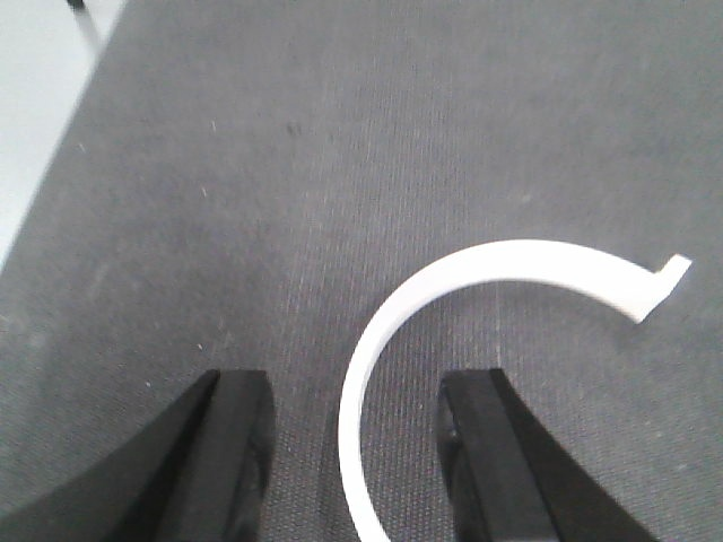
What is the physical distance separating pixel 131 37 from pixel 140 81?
0.040 metres

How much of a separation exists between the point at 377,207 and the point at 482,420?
0.205 m

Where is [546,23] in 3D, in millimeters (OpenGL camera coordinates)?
(124, 139, -354)

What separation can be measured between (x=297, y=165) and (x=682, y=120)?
0.710ft

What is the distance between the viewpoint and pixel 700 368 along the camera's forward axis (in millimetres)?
247

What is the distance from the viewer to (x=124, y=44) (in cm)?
35.2

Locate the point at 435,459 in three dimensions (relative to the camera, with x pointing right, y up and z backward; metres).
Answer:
(0.035, -0.088, -0.229)

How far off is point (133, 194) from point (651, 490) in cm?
27.3

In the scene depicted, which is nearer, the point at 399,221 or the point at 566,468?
the point at 566,468

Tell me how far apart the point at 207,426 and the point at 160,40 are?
0.321 m

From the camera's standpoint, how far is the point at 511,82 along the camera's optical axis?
329mm

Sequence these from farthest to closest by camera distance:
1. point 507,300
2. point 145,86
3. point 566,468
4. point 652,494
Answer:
1. point 145,86
2. point 507,300
3. point 652,494
4. point 566,468

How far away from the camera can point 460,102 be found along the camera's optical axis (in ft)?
1.058

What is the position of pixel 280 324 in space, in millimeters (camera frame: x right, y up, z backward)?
(-32, -38, -259)

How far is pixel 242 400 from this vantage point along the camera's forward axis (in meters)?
0.094

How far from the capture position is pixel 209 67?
0.339 meters

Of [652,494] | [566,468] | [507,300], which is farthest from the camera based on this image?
[507,300]

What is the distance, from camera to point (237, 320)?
26.0 cm

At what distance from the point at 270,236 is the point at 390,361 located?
87 mm

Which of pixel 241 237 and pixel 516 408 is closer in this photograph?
pixel 516 408

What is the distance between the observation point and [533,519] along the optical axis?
69 mm

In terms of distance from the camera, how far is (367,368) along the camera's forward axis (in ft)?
0.766
